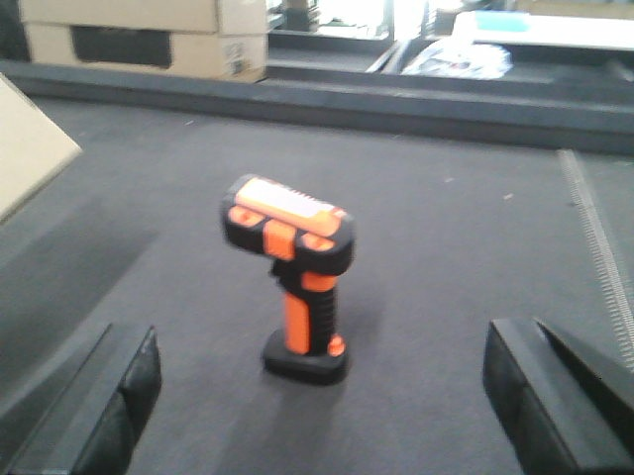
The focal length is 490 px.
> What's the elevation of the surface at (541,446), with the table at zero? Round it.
It's 29 cm up.
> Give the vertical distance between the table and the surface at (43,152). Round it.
Its height is 17 cm.
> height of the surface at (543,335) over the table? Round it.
Its height is 29 cm.
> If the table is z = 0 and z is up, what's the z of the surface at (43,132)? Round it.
It's 19 cm up.
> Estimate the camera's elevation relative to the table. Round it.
It's 37 cm up.
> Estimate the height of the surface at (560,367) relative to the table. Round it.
Its height is 30 cm.
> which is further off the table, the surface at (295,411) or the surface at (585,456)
It's the surface at (585,456).
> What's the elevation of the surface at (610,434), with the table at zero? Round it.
Its height is 30 cm.
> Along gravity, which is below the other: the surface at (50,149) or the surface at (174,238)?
The surface at (174,238) is lower.
